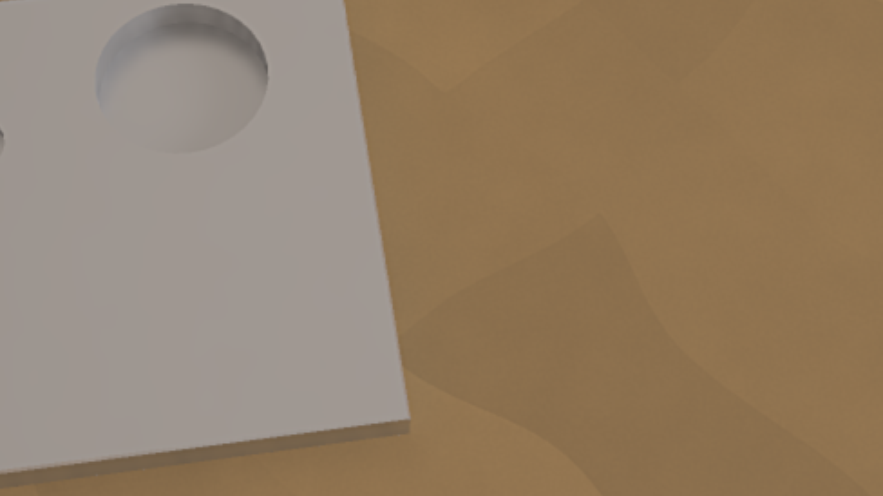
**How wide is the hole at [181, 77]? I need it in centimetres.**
3

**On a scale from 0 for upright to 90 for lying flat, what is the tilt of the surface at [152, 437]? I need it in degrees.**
90

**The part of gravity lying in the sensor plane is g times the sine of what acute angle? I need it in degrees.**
25

